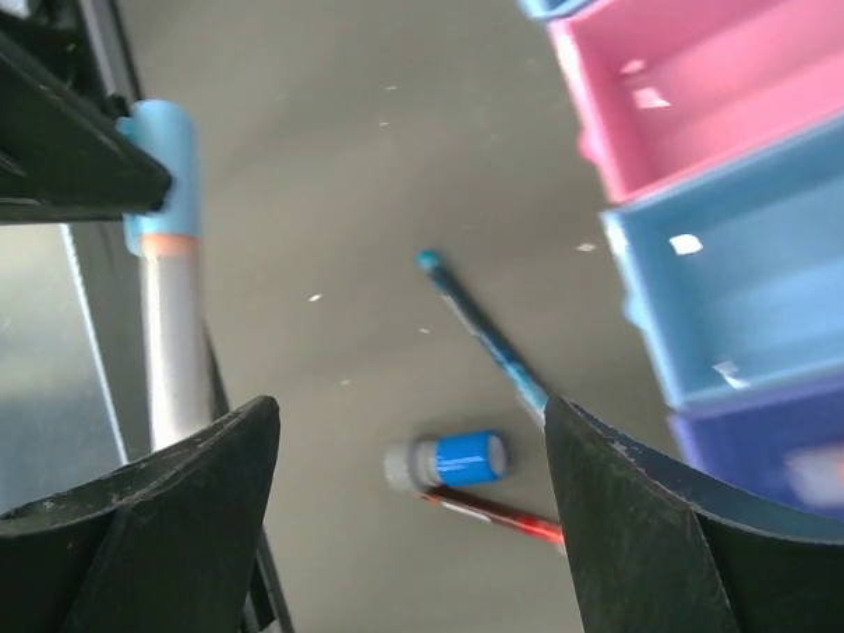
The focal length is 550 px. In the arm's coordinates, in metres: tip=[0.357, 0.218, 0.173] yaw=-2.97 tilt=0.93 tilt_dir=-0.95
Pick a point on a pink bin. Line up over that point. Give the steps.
Pink bin: pixel (685, 84)
Going straight down, the gripper lands at: (564, 361)
Error right in the image ≈ 0.054 m
Error up in the image ≈ 0.129 m
Image right, in the arm's axes = (cos(yaw), sin(yaw)) = (cos(-2.97), sin(-2.97)) = (-0.985, -0.171)
Image up, in the arm's axes = (-sin(yaw), cos(yaw)) = (0.171, -0.985)
Move = error right × image right + error up × image up = 0.054 × (-0.985, -0.171) + 0.129 × (0.171, -0.985) = (-0.031, -0.136) m
Target = tip + move = (0.357, 0.218) + (-0.031, -0.136) = (0.326, 0.082) m
Length of the move = √((-0.031)² + (-0.136)²) = 0.139 m
Already lined up (within 0.02 m)? 0.139 ≥ 0.02, so no
